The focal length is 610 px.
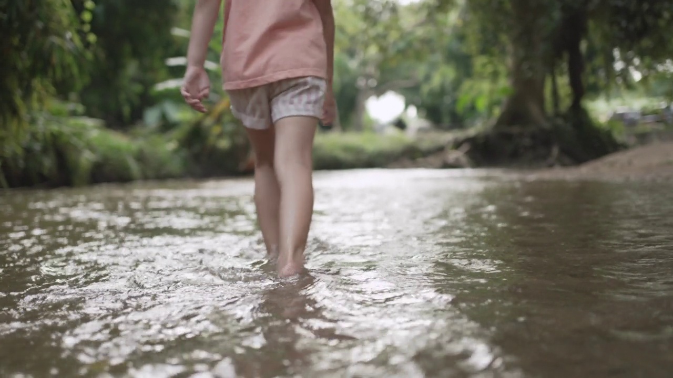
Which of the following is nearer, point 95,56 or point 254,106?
point 254,106

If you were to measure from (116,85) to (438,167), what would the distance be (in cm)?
702

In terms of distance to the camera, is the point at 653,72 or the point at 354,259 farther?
the point at 653,72

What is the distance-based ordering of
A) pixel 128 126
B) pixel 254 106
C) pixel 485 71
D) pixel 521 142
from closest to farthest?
pixel 254 106 → pixel 521 142 → pixel 485 71 → pixel 128 126

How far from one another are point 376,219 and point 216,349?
7.80ft

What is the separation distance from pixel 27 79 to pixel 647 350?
15.4ft

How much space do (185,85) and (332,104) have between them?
623mm

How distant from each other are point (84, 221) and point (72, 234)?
2.13 ft

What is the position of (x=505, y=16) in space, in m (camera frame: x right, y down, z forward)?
(2.73, -2.80, 9.84)

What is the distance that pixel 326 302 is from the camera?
1493mm

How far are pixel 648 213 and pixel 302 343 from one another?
8.27ft

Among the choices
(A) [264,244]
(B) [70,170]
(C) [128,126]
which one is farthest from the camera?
(C) [128,126]

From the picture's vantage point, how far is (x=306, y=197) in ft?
6.40

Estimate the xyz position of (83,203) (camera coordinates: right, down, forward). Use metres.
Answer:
(-2.19, 0.13, 5.28)

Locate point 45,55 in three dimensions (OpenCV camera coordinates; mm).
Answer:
(-2033, -935, 4262)

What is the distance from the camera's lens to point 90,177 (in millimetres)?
8969

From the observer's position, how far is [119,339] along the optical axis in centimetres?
125

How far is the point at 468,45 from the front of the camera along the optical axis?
13.0m

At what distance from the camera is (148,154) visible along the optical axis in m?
10.6

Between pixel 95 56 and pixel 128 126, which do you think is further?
pixel 128 126

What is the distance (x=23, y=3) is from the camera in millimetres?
3980

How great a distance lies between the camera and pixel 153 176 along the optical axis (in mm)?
10586

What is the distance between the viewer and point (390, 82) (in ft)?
110
